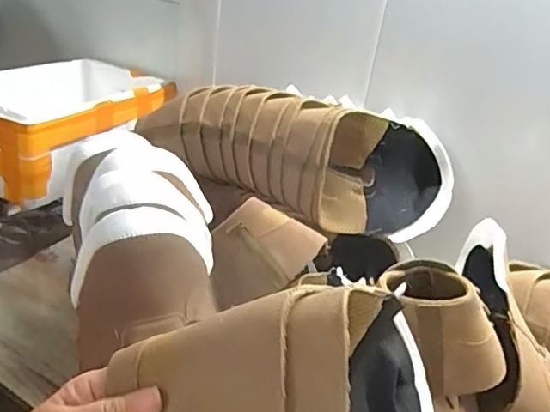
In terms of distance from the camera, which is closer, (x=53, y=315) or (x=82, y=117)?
(x=53, y=315)

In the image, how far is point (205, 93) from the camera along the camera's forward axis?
33.50 inches

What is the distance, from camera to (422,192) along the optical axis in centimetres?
86.7

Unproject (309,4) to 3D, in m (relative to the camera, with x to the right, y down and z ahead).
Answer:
(0.072, -0.422, 1.147)

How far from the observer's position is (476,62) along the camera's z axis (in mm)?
943

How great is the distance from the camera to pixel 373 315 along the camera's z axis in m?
0.38

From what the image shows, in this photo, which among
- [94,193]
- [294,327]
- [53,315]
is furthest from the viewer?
[53,315]

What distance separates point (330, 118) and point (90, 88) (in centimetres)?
72.9

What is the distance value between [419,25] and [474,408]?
0.61 metres

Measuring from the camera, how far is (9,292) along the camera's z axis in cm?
79.3

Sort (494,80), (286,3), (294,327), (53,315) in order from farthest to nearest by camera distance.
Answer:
(286,3)
(494,80)
(53,315)
(294,327)

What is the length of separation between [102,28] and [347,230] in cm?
89.9

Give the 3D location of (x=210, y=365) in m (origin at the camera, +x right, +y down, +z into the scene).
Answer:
(-0.034, 0.085, 0.290)

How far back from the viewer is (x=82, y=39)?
56.27 inches

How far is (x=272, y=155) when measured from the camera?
2.589ft

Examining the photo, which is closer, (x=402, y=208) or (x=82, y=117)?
(x=402, y=208)

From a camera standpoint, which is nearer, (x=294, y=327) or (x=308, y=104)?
(x=294, y=327)

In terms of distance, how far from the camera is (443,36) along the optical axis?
93.5 cm

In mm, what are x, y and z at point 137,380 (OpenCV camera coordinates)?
(-76, 97, 298)

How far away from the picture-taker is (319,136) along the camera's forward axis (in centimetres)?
75.7

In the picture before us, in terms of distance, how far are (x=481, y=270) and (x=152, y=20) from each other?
34.81 inches

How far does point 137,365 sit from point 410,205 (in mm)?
630

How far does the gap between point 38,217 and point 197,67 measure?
0.53 meters
